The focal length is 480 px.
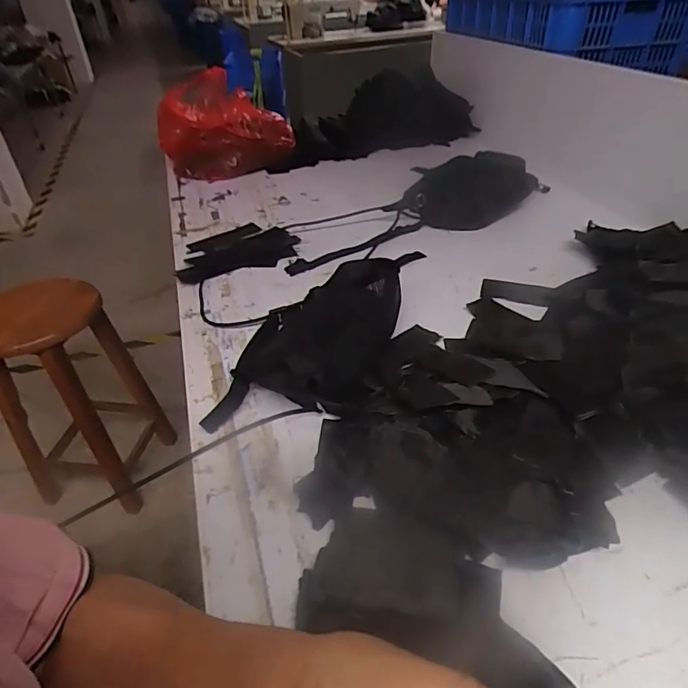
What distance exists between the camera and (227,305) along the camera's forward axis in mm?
789

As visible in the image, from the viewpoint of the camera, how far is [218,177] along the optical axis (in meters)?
1.30

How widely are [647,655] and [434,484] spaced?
20.2 cm

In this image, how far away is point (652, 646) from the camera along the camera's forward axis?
37.2 centimetres

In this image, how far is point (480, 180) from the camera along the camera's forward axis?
1.01 metres

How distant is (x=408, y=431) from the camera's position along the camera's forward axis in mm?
511

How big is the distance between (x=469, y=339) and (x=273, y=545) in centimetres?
38.7

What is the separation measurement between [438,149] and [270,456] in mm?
1165

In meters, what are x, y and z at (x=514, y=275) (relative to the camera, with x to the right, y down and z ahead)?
(0.282, -0.114, 0.805)

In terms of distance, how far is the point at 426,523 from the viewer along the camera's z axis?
1.490ft

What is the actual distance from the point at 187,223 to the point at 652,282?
0.89m

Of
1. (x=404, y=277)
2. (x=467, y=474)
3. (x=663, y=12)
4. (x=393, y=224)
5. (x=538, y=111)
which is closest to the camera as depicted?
(x=467, y=474)

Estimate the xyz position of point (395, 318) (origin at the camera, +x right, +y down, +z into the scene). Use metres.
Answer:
(0.075, -0.037, 0.706)

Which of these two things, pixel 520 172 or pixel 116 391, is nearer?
pixel 520 172

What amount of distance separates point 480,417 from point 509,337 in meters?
0.19

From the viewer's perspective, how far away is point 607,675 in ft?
1.18

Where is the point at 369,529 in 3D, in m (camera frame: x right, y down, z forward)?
(0.024, 0.174, 0.456)

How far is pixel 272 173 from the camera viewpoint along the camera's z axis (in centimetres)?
130.5

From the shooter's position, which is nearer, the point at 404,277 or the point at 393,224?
the point at 404,277

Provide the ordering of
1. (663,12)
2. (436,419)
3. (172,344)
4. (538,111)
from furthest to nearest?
(172,344), (538,111), (663,12), (436,419)

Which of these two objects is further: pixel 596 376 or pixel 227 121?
pixel 227 121

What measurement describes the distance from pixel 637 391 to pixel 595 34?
3.361 feet

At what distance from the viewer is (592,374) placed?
0.55 m
